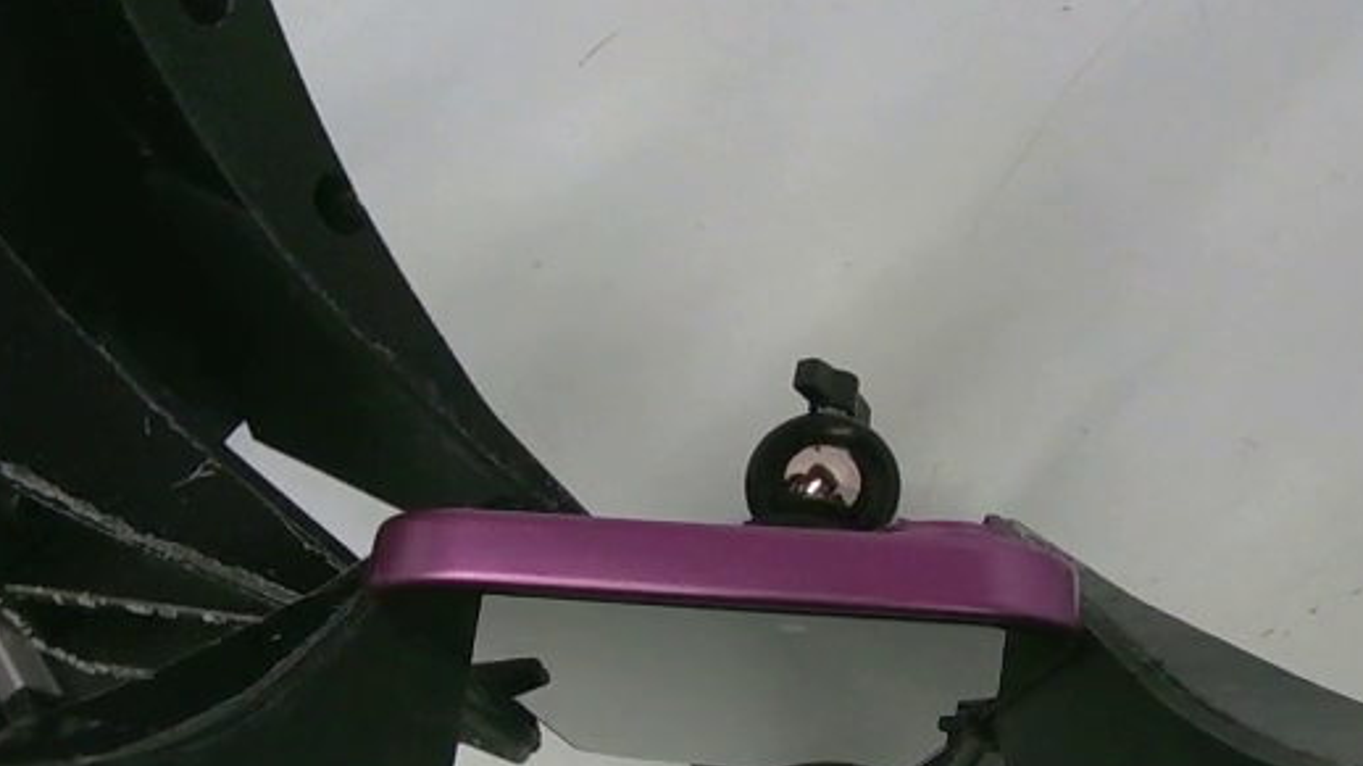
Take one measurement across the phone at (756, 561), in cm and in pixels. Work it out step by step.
True span ≈ 7.5 cm
Edges: (378, 538), (1077, 581)
Span in pixels = √((1077 - 378)² + (581 - 538)²) = 700 px
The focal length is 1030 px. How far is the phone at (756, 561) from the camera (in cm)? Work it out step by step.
Depth = focal length × true span / span in pixels = 1030 × 7.5 / 700 = 11.0 cm
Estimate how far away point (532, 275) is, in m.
0.437
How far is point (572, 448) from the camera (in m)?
0.396
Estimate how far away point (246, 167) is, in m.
0.135
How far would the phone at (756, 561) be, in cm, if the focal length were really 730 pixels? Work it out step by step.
Depth = focal length × true span / span in pixels = 730 × 7.5 / 700 = 7.8 cm
